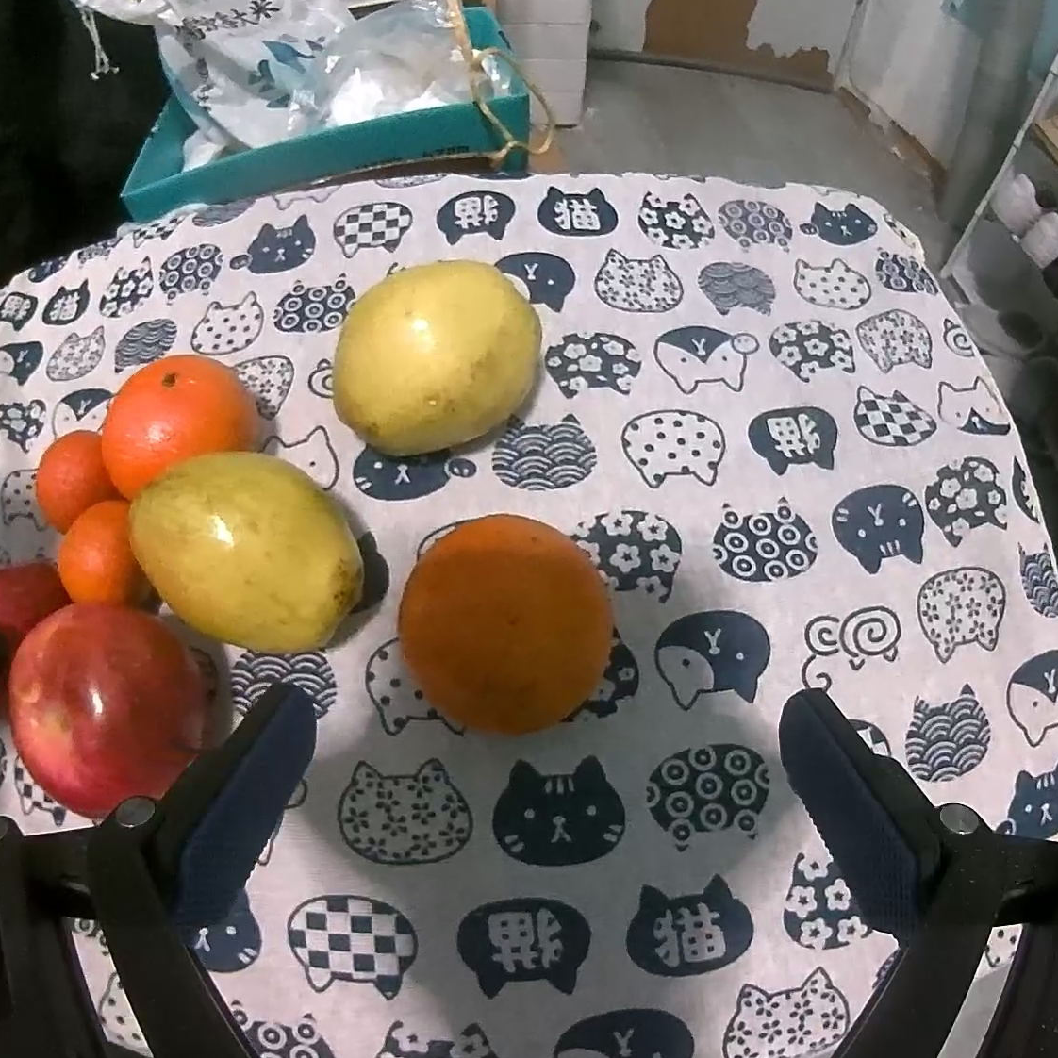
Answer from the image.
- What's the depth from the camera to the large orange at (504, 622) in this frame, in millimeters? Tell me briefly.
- 151mm from the camera.
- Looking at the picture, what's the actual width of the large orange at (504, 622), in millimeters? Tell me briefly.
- Around 60mm across.
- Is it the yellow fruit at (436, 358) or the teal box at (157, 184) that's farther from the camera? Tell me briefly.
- I'd go with the teal box.
